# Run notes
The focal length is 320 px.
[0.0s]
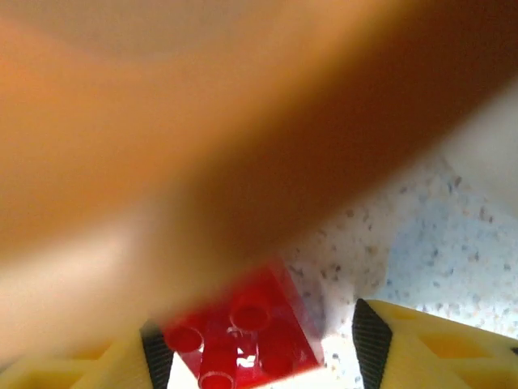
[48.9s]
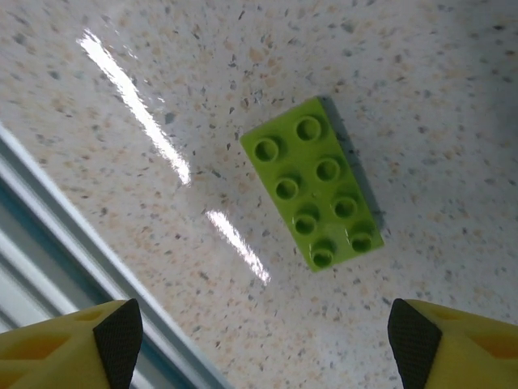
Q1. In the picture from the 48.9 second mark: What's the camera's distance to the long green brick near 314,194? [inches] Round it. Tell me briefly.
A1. Looks like 5 inches.

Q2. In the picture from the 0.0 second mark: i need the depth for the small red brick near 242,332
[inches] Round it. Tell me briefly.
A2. Depth: 3 inches.

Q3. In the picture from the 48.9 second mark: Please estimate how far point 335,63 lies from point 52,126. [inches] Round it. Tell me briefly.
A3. approx 5 inches

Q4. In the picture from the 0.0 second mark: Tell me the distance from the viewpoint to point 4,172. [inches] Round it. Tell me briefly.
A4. 3 inches or so.

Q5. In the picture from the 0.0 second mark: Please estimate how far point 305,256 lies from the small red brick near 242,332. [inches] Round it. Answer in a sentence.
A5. It's about 1 inch.

